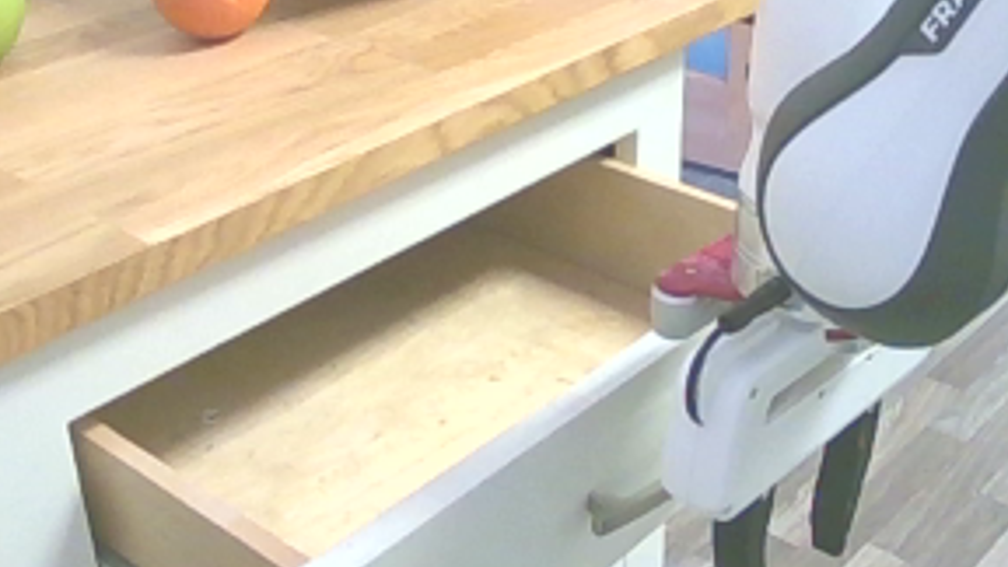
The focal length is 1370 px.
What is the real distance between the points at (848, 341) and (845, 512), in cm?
14.5
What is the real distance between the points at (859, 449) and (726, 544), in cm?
9.7
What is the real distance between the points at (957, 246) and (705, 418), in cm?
17.1
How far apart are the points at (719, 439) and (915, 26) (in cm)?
21.1
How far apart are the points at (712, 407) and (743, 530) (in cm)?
9.1
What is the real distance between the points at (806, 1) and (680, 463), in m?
0.20
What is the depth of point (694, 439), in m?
0.58
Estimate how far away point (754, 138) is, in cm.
59.3
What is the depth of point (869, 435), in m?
0.70
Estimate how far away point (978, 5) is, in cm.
41.4
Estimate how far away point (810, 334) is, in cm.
60.2
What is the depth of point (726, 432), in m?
0.57
